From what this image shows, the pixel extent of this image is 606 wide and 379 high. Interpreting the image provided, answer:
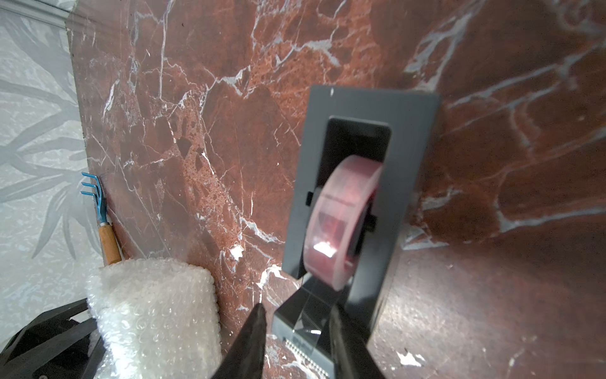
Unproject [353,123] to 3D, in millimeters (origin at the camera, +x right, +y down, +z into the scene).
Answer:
(22, -24, 81)

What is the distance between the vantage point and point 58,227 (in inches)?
20.80

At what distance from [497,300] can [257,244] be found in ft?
0.526

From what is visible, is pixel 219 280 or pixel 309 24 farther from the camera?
pixel 219 280

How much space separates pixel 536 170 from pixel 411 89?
61mm

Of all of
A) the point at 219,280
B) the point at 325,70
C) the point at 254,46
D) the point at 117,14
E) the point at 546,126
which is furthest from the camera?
the point at 117,14

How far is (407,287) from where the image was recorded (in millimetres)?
123

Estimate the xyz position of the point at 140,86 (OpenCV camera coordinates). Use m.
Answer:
(-0.212, -0.133, 0.290)

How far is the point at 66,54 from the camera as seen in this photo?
0.513 m

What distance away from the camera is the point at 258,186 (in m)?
0.183

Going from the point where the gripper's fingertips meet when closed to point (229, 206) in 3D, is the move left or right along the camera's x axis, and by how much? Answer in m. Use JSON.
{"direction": "left", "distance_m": 0.066}

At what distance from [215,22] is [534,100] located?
222 mm

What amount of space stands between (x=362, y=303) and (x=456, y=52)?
0.364 ft

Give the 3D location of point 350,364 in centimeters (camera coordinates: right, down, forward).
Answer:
(1.6, 4.8, 6.3)

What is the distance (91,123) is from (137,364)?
492 millimetres

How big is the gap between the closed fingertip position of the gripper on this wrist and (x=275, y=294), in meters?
0.101

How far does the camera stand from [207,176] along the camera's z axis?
0.739ft

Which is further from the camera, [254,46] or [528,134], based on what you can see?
[254,46]

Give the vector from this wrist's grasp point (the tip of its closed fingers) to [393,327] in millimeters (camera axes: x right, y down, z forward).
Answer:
(59, 27, 35)

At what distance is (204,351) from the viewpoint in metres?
0.222

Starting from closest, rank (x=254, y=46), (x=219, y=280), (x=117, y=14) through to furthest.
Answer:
1. (x=254, y=46)
2. (x=219, y=280)
3. (x=117, y=14)

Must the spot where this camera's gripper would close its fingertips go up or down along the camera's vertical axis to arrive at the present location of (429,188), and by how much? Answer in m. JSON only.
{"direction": "up", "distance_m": 0.051}

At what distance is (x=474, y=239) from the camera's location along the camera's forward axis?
0.102 metres

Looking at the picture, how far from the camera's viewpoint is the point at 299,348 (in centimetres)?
9.7

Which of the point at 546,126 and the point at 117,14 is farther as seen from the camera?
the point at 117,14

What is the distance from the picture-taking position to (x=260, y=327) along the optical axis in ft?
0.271

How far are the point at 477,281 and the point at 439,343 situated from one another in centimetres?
4.0
